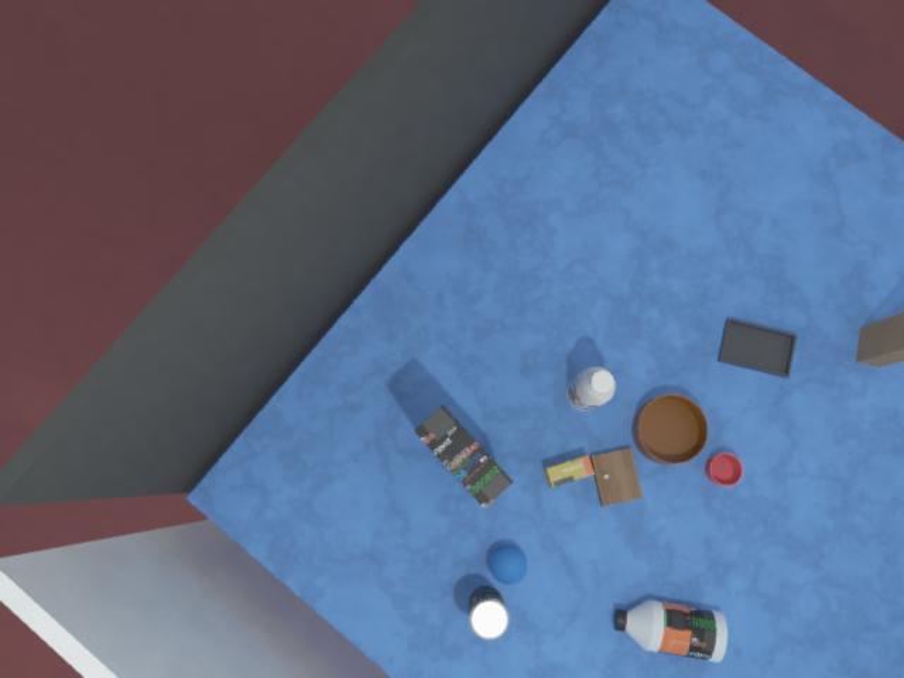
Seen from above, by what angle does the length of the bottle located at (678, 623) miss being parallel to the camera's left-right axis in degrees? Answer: 9 deg
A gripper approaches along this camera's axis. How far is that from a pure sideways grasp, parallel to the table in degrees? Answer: 80 deg
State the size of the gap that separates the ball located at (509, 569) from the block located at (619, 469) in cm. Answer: 13.7 centimeters
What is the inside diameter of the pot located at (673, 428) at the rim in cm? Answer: 10.0 centimeters
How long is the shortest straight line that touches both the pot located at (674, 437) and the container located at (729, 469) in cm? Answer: 2.3 centimeters
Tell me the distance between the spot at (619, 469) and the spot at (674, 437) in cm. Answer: 10.3 centimeters
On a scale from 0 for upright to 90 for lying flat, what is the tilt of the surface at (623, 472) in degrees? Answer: 90 deg
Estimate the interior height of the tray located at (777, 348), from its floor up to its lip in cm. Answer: 1.0 centimeters
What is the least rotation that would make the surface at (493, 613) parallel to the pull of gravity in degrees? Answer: 90 deg
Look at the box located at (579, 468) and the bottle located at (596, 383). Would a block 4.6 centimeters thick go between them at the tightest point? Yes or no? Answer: yes
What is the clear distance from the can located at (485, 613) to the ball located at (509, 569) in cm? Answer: 1.3 centimeters
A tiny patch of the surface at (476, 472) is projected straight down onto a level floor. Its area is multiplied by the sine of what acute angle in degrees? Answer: 90 deg
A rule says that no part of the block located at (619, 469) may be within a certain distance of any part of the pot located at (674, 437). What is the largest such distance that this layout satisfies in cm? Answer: 1.1 centimeters
